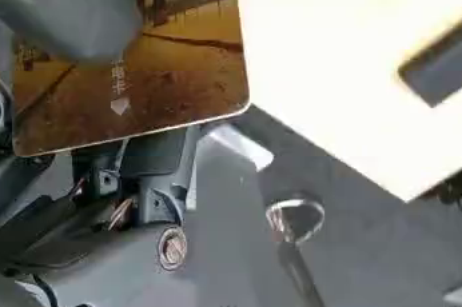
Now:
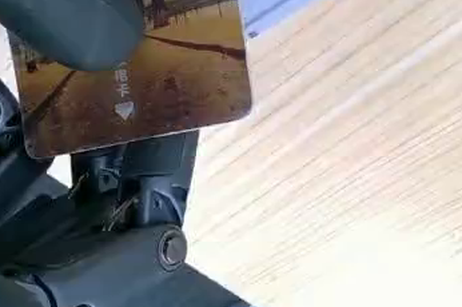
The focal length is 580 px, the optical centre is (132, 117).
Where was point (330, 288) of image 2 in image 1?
[256, 45]
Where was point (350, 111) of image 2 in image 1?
out of view
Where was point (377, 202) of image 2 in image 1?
out of view
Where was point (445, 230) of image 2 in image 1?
out of view
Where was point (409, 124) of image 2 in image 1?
out of view
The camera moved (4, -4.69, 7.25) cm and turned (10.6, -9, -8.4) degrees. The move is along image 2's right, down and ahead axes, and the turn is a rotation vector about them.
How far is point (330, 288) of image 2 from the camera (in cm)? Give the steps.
In image 1: (256, 45)
Lens distortion: small
Without the rotation = (256, 45) rotated by (-10.6, 9, 8.4) degrees = (357, 178)
Parallax in y = 178 - 288 = -110 px
Pixels from centre = 178 - 117 = 61 px
Depth = (focal length * move down - pixels from centre * move ahead) / parallax = (580 * (-4.69) - 61 * 7.25) / (-110) = (-2720.2 - 442.25) / (-110) = -3162.45 / (-110) = 28.7 cm
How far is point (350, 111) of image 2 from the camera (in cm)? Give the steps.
In image 1: out of view, so can't triangulate
Depth ~ 20.9 cm
